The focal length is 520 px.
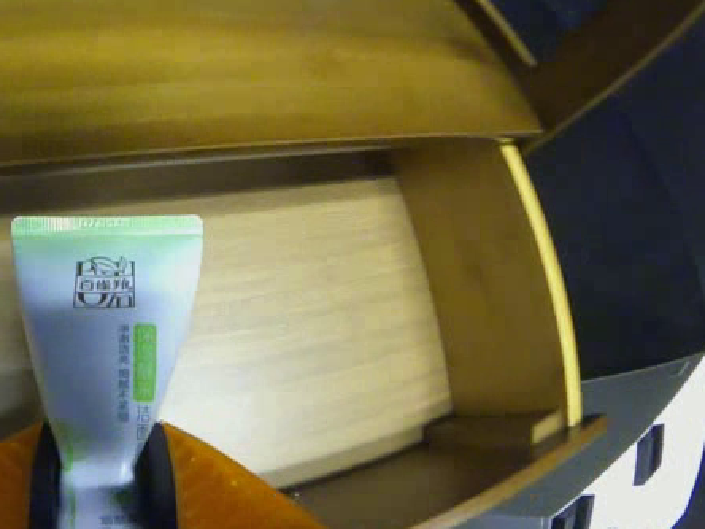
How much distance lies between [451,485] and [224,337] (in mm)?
159

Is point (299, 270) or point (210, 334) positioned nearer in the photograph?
point (210, 334)

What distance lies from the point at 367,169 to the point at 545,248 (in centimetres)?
14.2

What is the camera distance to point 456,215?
32.7cm

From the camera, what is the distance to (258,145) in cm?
18.7

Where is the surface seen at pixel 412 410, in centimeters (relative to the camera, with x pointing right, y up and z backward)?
(4.7, -10.8, -33.8)

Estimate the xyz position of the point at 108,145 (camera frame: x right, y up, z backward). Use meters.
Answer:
(-0.081, 0.047, -0.157)

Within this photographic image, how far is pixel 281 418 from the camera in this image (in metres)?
0.289

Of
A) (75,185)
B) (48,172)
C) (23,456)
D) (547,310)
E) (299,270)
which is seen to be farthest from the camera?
(299,270)

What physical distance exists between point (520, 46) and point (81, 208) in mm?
281

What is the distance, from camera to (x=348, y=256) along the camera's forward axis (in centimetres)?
33.2

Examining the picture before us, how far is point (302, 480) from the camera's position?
289 millimetres

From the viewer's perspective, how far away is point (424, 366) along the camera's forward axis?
34.9 cm

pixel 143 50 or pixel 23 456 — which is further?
pixel 143 50

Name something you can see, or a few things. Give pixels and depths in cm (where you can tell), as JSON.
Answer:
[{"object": "tube", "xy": [107, 345]}, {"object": "worktop", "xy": [115, 59], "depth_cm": 16.9}]

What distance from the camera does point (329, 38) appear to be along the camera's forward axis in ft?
0.744

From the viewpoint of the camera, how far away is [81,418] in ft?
0.356

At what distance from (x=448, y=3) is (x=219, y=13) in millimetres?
166
